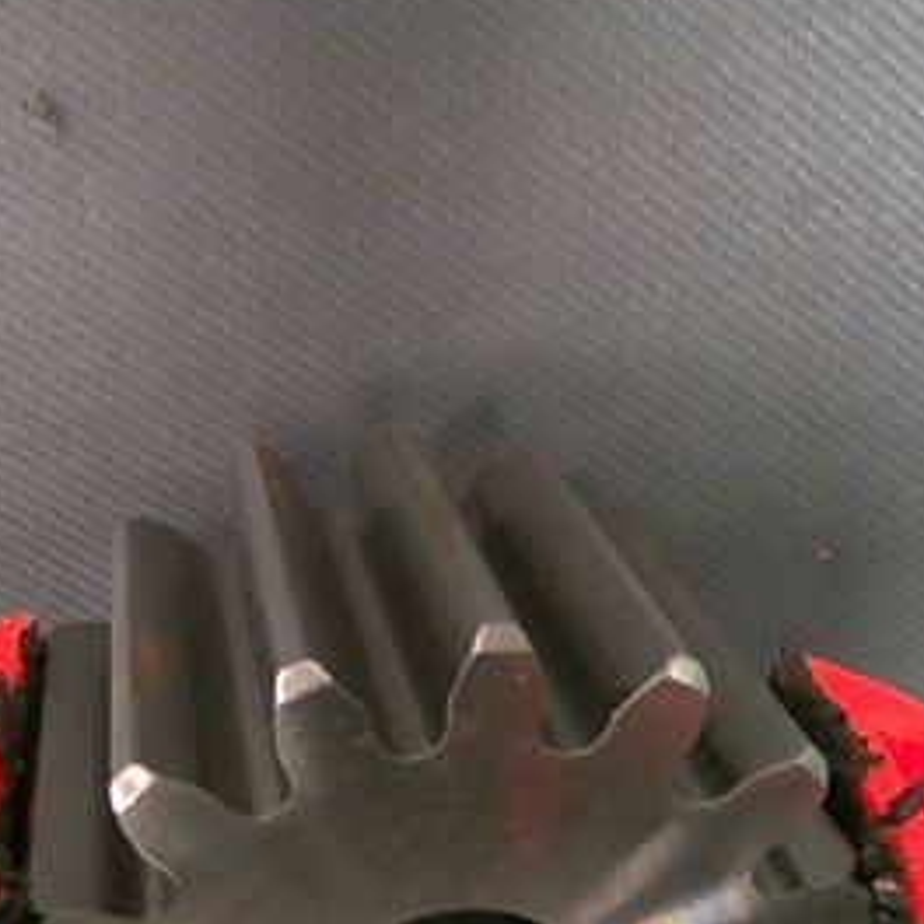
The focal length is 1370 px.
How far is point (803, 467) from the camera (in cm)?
11.6
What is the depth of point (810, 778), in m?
0.072
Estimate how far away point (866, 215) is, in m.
0.107
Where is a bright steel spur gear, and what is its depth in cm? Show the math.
Location: (442, 855)
Opposite edges: (36, 806), (820, 806)
Size in pixels = 820 - 36 = 784 px
True size ≈ 4.2 cm
Depth = focal length * true size / size in pixels = 1370 * 4.2 / 784 = 7.3 cm
